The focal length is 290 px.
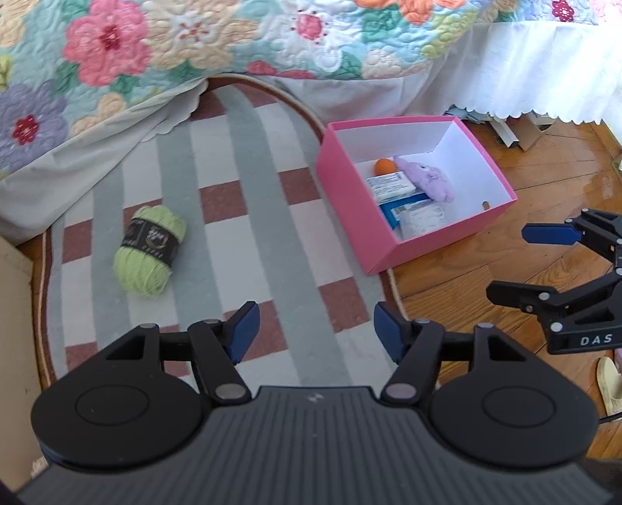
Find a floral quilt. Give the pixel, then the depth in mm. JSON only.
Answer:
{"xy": [233, 35], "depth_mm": 291}

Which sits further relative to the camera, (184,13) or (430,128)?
(430,128)

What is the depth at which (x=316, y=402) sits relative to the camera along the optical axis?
55mm

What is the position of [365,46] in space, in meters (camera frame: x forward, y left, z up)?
(0.352, -0.077, 0.280)

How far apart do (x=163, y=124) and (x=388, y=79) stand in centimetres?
38.3

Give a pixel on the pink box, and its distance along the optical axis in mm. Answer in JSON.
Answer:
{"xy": [350, 209], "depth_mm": 402}

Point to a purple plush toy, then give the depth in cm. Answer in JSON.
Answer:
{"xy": [427, 179], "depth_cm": 44.1}

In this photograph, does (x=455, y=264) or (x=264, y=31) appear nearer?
(x=264, y=31)

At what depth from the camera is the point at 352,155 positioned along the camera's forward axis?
18.95 inches

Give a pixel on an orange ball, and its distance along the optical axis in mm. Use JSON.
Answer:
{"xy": [384, 166], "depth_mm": 474}

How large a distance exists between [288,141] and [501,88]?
0.44 metres

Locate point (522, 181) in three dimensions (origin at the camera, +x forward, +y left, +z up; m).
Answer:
(0.610, -0.555, 0.151)

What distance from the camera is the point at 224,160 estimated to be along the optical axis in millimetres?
467

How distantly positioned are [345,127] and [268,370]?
1.163 ft

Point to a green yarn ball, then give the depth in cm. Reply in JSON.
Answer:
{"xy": [149, 250], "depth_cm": 31.1}

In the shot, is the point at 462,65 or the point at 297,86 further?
the point at 462,65

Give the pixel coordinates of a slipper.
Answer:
(610, 382)

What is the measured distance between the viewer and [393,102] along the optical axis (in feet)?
1.45

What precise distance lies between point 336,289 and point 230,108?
364 millimetres

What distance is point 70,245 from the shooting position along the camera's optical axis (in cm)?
35.3

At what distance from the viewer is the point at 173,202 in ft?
1.38

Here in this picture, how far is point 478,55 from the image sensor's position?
43.8 centimetres

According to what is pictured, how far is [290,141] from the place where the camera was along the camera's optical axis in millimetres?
487
